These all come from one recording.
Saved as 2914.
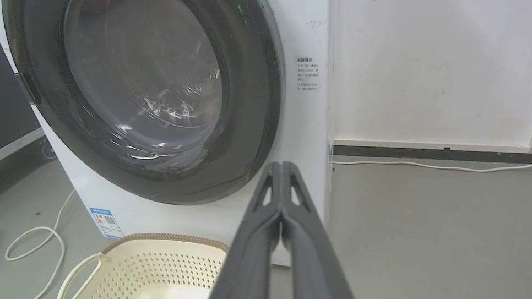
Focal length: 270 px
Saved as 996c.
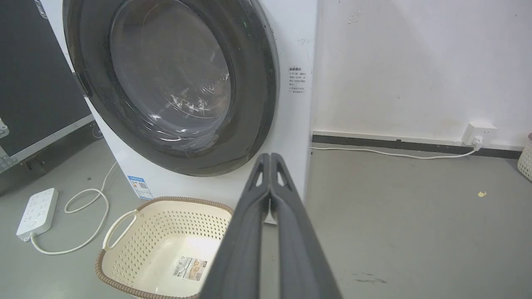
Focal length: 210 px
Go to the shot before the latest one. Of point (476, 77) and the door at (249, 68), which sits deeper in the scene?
point (476, 77)
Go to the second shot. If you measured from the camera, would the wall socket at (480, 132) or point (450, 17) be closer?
point (450, 17)
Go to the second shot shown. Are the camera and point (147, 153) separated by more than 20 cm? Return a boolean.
true
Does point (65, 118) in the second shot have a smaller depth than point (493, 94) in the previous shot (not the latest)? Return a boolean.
false
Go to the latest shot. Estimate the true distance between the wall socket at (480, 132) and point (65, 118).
~188.5 cm
